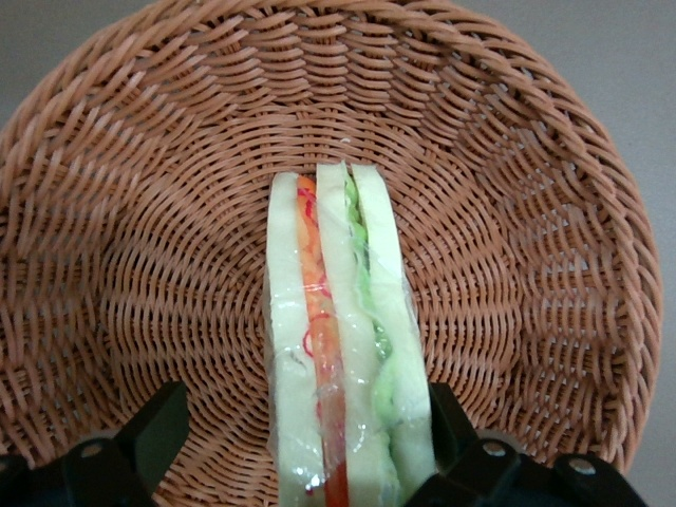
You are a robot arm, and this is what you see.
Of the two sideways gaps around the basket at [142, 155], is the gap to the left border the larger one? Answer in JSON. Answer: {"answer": "no"}
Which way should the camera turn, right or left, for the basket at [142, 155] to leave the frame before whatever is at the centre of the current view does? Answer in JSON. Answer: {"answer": "right"}
